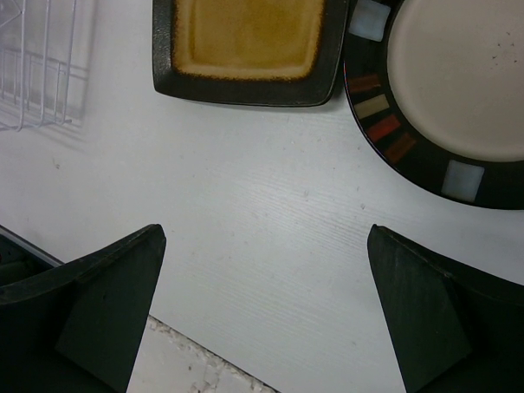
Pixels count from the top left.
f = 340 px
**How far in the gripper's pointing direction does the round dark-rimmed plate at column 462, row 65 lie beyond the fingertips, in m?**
About 0.147 m.

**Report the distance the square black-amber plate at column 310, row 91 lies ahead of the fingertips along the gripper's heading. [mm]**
I'd say 162 mm.

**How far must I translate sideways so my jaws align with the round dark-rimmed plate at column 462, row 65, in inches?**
Roughly 5.7 in to the right.

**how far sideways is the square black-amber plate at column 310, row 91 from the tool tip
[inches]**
Around 1.5 in to the right.

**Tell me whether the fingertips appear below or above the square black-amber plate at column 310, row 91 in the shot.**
In the shot, the fingertips are below the square black-amber plate at column 310, row 91.

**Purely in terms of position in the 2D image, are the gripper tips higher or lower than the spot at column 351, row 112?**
The gripper tips are lower in the 2D image.

